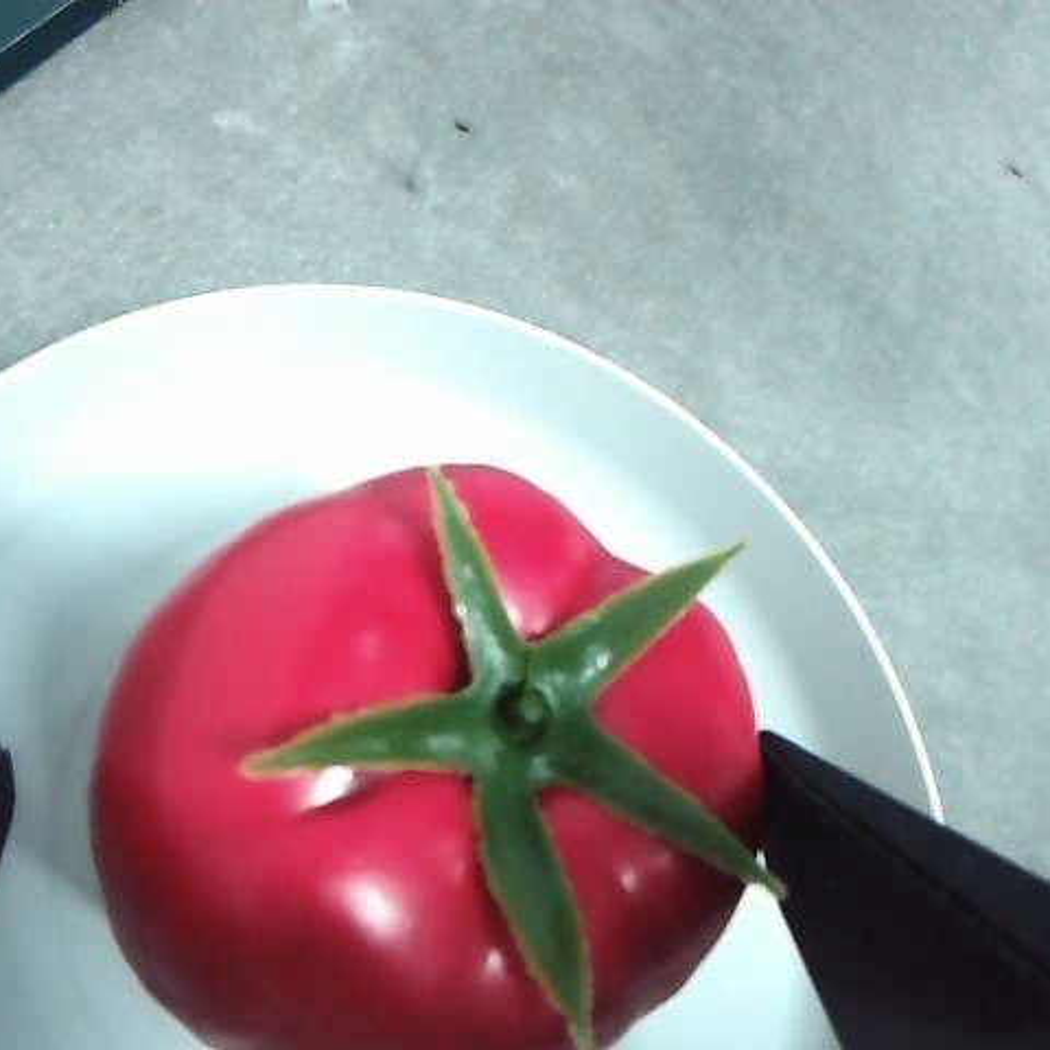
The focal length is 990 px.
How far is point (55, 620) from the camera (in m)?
0.164
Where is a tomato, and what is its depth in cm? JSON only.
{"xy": [364, 895], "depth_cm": 8.5}
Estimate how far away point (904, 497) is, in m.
0.225
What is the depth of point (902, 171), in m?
0.272
